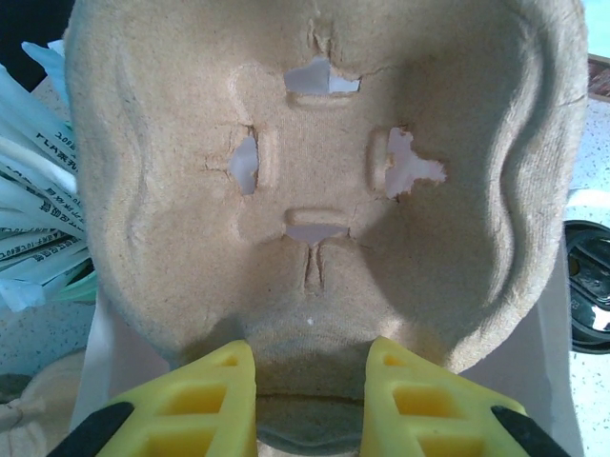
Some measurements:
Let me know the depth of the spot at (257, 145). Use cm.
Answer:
That's 11.0 centimeters.
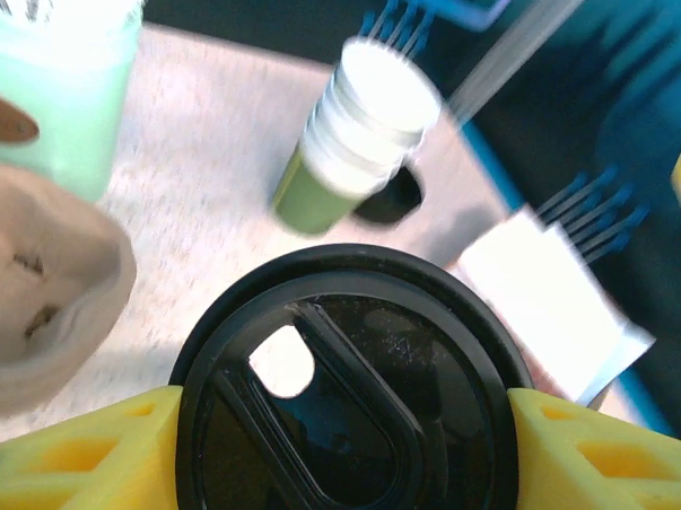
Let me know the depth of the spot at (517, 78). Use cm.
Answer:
That's 75.9 centimeters.
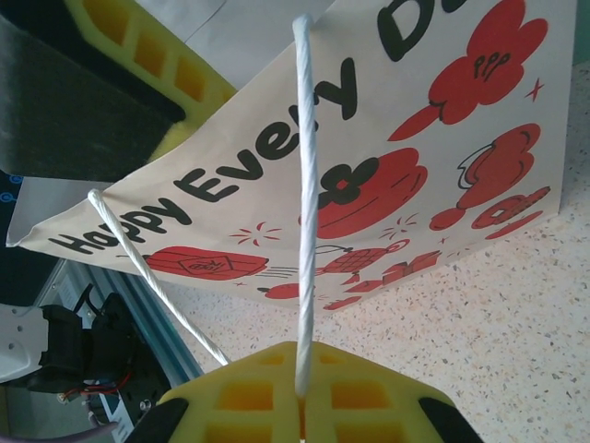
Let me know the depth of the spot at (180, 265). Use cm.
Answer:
That's 17.3 centimeters.
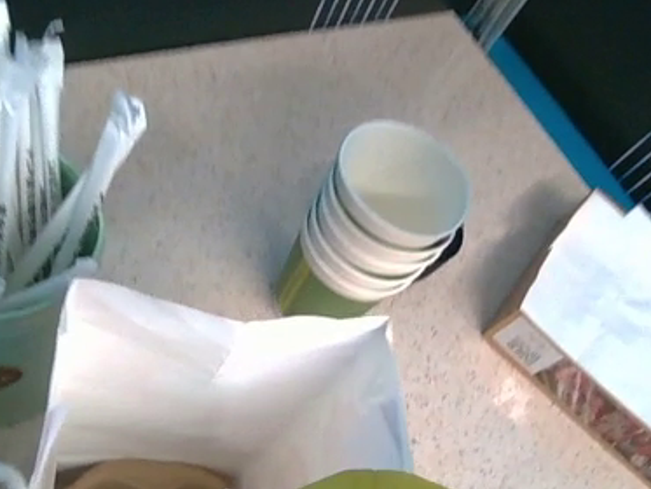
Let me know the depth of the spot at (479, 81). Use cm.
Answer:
That's 80.5 centimeters.
